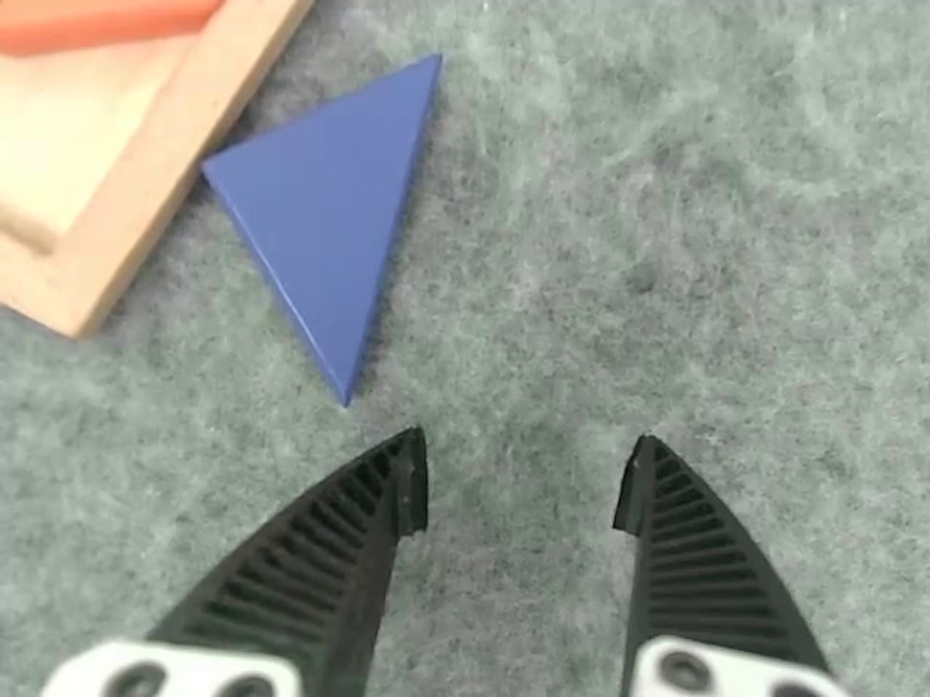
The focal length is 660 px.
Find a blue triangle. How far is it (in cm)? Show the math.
Pixel: (311, 189)
Endpoints: (209, 182), (395, 231)
Size in pixels = √((395 - 209)² + (231 - 182)²) = 192 px
Real size ≈ 3.2 cm
Distance = focal length × real size / size in pixels = 660 × 3.2 / 192 = 11.0 cm
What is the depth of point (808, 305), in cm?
14.7
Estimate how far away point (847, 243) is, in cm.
14.9
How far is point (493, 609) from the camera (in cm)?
13.2
